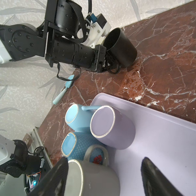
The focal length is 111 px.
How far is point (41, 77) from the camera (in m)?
0.697
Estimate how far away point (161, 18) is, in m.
0.431
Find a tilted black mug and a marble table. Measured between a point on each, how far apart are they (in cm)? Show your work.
Tilted black mug: pixel (120, 46), depth ~ 33.1 cm
Marble table: pixel (188, 51), depth ~ 29.9 cm
Offset in the image plane ~ 18.1 cm
Depth offset = 33.1 - 29.9 = 3.2 cm
Straight-line distance = sqrt(offset in the image plane**2 + depth offset**2) = sqrt(18.1**2 + 3.2**2) = 18.4 cm
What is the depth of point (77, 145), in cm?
24.8
